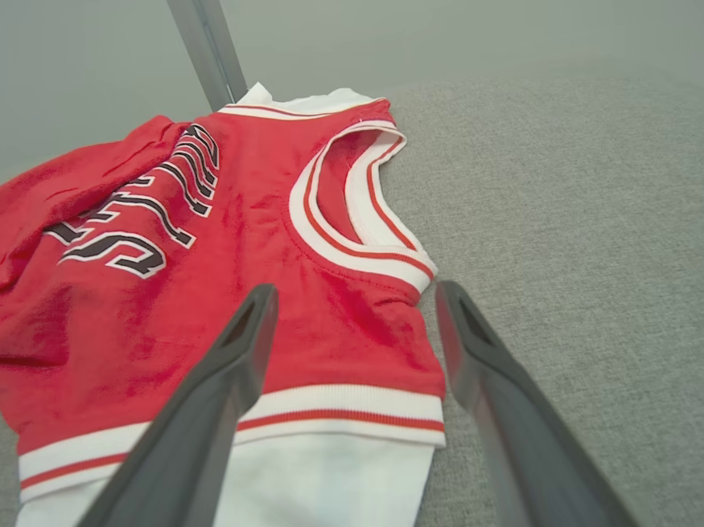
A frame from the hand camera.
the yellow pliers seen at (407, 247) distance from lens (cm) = Not in the image.
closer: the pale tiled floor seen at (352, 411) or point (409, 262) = Not found.
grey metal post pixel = (202, 38)
